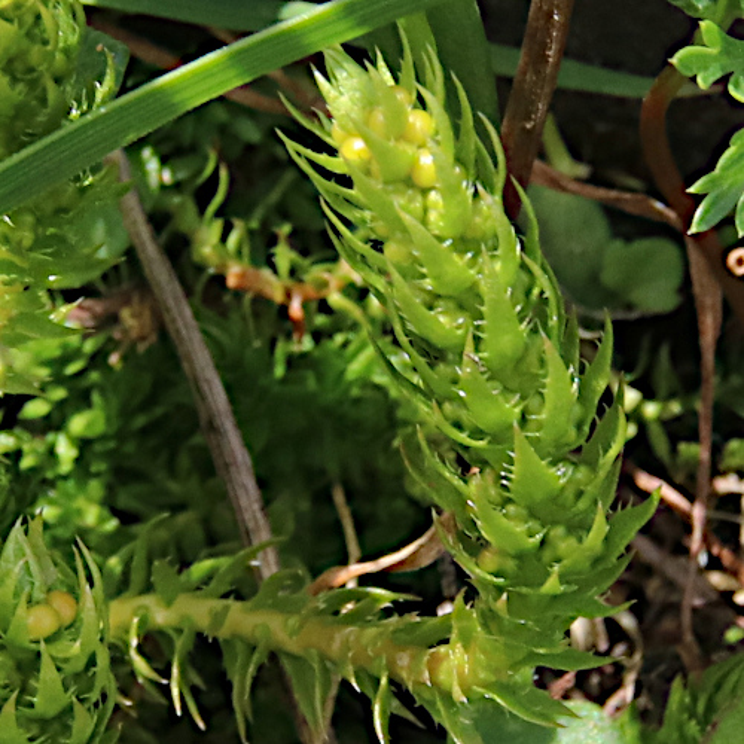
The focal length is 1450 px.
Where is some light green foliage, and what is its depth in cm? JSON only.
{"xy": [479, 372], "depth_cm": 4.6}
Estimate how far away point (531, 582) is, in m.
0.05
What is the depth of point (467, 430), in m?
0.05
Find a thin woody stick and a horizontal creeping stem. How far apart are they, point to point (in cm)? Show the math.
Thin woody stick: pixel (201, 380), depth: about 6.4 cm
Horizontal creeping stem: pixel (305, 639), depth: about 5.3 cm
Offset in the image plane: about 1.1 cm
Depth offset = 6.4 - 5.3 = 1.1 cm
Total distance = sqrt(offset in the image plane^2 + depth offset^2) = sqrt(1.1^2 + 1.1^2) = 1.6 cm
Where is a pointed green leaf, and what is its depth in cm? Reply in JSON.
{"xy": [531, 475], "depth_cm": 4.6}
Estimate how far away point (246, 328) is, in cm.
7.1
